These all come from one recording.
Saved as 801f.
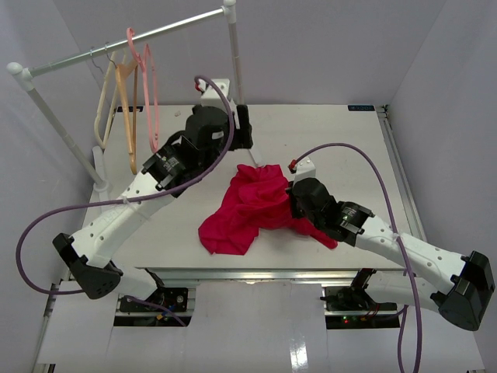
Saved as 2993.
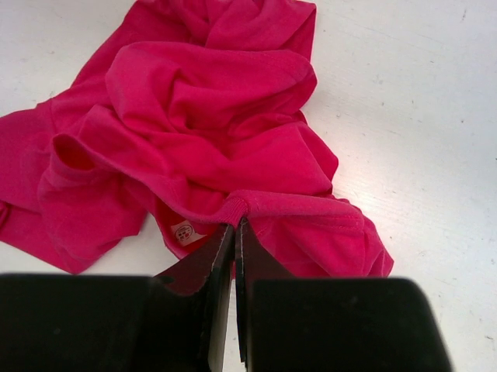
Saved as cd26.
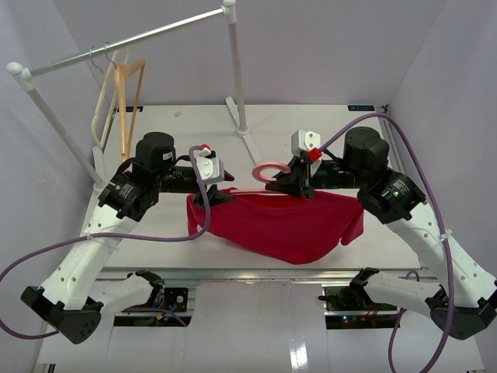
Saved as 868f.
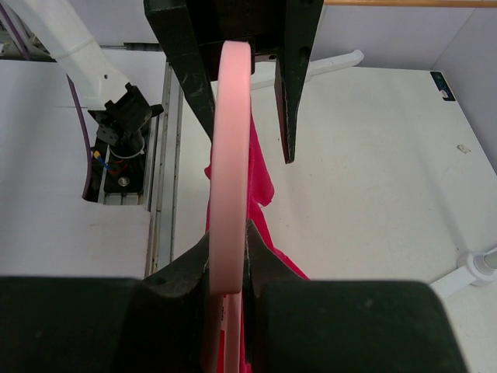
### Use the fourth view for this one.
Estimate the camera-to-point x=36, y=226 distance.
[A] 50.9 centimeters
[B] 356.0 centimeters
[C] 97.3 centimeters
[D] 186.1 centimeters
A

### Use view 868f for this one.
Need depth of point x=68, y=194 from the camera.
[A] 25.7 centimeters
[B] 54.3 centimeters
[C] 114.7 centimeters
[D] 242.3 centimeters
B

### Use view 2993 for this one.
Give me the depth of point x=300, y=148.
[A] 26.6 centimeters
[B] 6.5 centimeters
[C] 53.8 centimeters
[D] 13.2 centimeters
A

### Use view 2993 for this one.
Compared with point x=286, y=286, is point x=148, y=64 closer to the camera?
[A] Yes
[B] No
B

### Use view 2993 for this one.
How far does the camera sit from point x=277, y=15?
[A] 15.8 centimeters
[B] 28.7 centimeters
B

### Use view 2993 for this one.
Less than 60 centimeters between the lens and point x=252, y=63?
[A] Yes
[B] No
A

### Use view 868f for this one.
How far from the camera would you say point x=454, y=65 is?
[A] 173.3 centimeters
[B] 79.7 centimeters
B

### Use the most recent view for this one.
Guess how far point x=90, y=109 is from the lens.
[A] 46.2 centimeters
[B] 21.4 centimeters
A

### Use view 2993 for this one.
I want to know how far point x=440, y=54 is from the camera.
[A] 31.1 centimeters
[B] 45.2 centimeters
A

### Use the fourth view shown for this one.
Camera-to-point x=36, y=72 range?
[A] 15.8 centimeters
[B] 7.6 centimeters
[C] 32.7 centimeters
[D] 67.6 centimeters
D

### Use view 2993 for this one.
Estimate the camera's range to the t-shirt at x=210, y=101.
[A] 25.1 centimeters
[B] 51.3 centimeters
A

